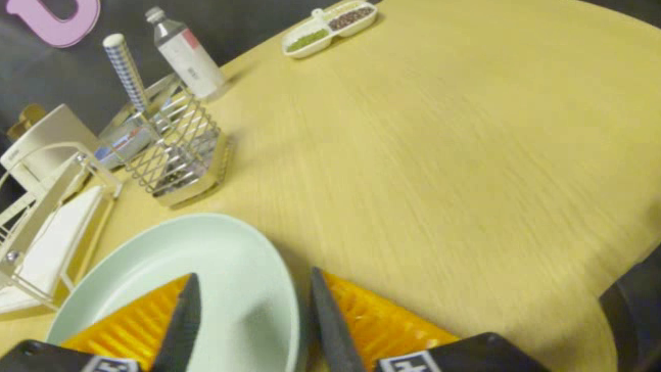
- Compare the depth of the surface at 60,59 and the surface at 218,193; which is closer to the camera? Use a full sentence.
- Looking at the surface at 60,59 and the surface at 218,193, the camera sits closer to the surface at 218,193.
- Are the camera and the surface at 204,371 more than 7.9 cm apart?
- yes
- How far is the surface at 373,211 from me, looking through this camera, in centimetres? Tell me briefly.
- The surface at 373,211 is at a depth of 18.7 cm.
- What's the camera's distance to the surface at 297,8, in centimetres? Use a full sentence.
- The distance between the lens and the surface at 297,8 is 68.3 cm.
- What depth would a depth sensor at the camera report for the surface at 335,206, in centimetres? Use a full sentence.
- Judging by eye, the surface at 335,206 is 20.1 cm from the camera.
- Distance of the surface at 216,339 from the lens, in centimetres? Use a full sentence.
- The z-distance from the camera to the surface at 216,339 is 15.8 cm.
